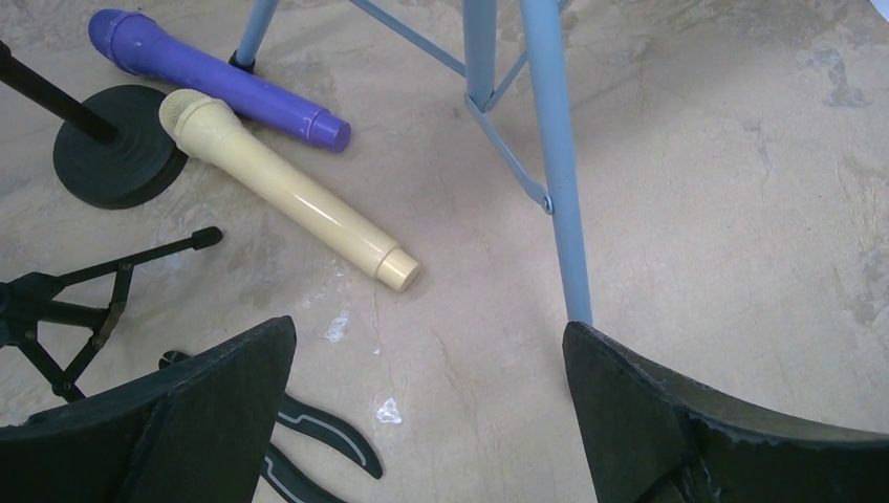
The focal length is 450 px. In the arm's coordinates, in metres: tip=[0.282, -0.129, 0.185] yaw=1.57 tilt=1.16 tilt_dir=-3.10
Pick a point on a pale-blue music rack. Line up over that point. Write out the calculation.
Pale-blue music rack: pixel (556, 157)
Spot straight below the gripper: (461, 368)
Error right in the image ≈ 0.050 m
Error up in the image ≈ 0.076 m
Image right, in the arm's axes = (cos(yaw), sin(yaw)) = (cos(1.57), sin(1.57)) = (0.001, 1.000)
Image up, in the arm's axes = (-sin(yaw), cos(yaw)) = (-1.000, 0.001)
Move = error right × image right + error up × image up = 0.050 × (0.001, 1.000) + 0.076 × (-1.000, 0.001) = (-0.076, 0.050) m
Goal = tip + move = (0.282, -0.129) + (-0.076, 0.050) = (0.206, -0.079) m
Distance to move = √((-0.076)² + 0.050²) = 0.091 m
Already lined up (within 0.02 m)? 0.091 ≥ 0.02, so no
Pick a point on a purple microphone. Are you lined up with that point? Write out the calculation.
Purple microphone: pixel (214, 79)
Spot straight below the gripper: (461, 368)
Error right in the image ≈ -0.192 m
Error up in the image ≈ 0.219 m
Image right, in the arm's axes = (cos(yaw), sin(yaw)) = (cos(1.57), sin(1.57)) = (0.001, 1.000)
Image up, in the arm's axes = (-sin(yaw), cos(yaw)) = (-1.000, 0.001)
Move = error right × image right + error up × image up = -0.192 × (0.001, 1.000) + 0.219 × (-1.000, 0.001) = (-0.219, -0.192) m
Goal = tip + move = (0.282, -0.129) + (-0.219, -0.192) = (0.063, -0.321) m
Distance to move = √((-0.219)² + (-0.192)²) = 0.291 m
Lined up (within 0.02 m)? 0.291 ≥ 0.02, so no
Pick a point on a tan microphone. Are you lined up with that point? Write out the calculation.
Tan microphone: pixel (287, 193)
Spot straight below the gripper: (461, 368)
Error right in the image ≈ -0.122 m
Error up in the image ≈ 0.120 m
Image right, in the arm's axes = (cos(yaw), sin(yaw)) = (cos(1.57), sin(1.57)) = (0.001, 1.000)
Image up, in the arm's axes = (-sin(yaw), cos(yaw)) = (-1.000, 0.001)
Move = error right × image right + error up × image up = -0.122 × (0.001, 1.000) + 0.120 × (-1.000, 0.001) = (-0.120, -0.122) m
Goal = tip + move = (0.282, -0.129) + (-0.120, -0.122) = (0.162, -0.251) m
Distance to move = √((-0.120)² + (-0.122)²) = 0.171 m
Lined up (within 0.02 m)? 0.171 ≥ 0.02, so no
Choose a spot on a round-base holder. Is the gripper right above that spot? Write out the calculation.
Round-base holder: pixel (115, 157)
Spot straight below the gripper: (461, 368)
Error right in the image ≈ -0.274 m
Error up in the image ≈ 0.161 m
Image right, in the arm's axes = (cos(yaw), sin(yaw)) = (cos(1.57), sin(1.57)) = (0.001, 1.000)
Image up, in the arm's axes = (-sin(yaw), cos(yaw)) = (-1.000, 0.001)
Move = error right × image right + error up × image up = -0.274 × (0.001, 1.000) + 0.161 × (-1.000, 0.001) = (-0.161, -0.274) m
Goal = tip + move = (0.282, -0.129) + (-0.161, -0.274) = (0.121, -0.403) m
Distance to move = √((-0.161)² + (-0.274)²) = 0.318 m
Lined up (within 0.02 m)? 0.318 ≥ 0.02, so no
